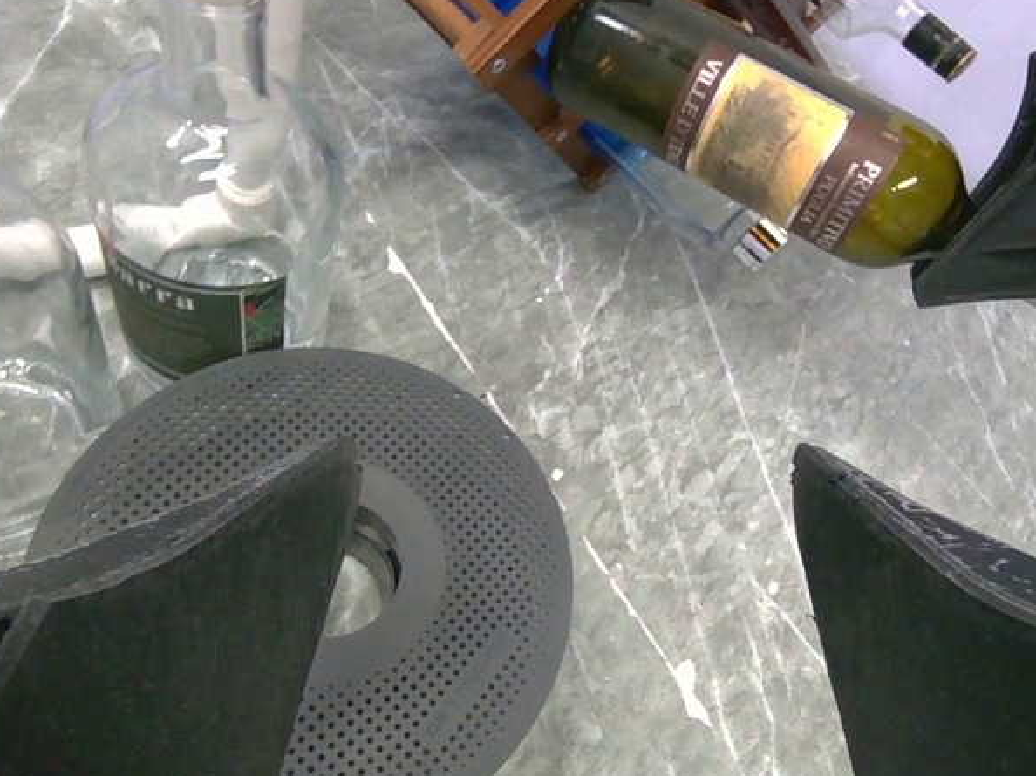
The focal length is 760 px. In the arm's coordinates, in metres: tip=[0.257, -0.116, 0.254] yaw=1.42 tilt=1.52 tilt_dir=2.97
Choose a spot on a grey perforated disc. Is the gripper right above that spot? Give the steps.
Grey perforated disc: pixel (428, 687)
Going straight down, the gripper lands at: (425, 675)
Error right in the picture ≈ 0.002 m
Error up in the picture ≈ -0.004 m
Picture right, in the arm's axes = (cos(yaw), sin(yaw)) = (cos(1.42), sin(1.42)) = (0.150, 0.989)
Picture up, in the arm's axes = (-sin(yaw), cos(yaw)) = (-0.989, 0.150)
Move = error right × picture right + error up × picture up = 0.002 × (0.150, 0.989) + (-0.004) × (-0.989, 0.150) = (0.004, 0.001) m
Target = tip + move = (0.257, -0.116) + (0.004, 0.001) = (0.261, -0.115) m
Length of the move = √(0.004² + 0.001²) = 0.004 m
Lined up (within 0.02 m)? 0.004 < 0.02, so yes
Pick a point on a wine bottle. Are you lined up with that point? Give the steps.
Wine bottle: pixel (777, 131)
Going straight down, the gripper lands at: (425, 675)
Error right in the picture ≈ 0.105 m
Error up in the picture ≈ 0.215 m
Picture right, in the arm's axes = (cos(yaw), sin(yaw)) = (cos(1.42), sin(1.42)) = (0.150, 0.989)
Picture up, in the arm's axes = (-sin(yaw), cos(yaw)) = (-0.989, 0.150)
Move = error right × picture right + error up × picture up = 0.105 × (0.150, 0.989) + 0.215 × (-0.989, 0.150) = (-0.197, 0.136) m
Target = tip + move = (0.257, -0.116) + (-0.197, 0.136) = (0.060, 0.020) m
Length of the move = √((-0.197)² + 0.136²) = 0.239 m
Lined up (within 0.02 m)? 0.239 ≥ 0.02, so no
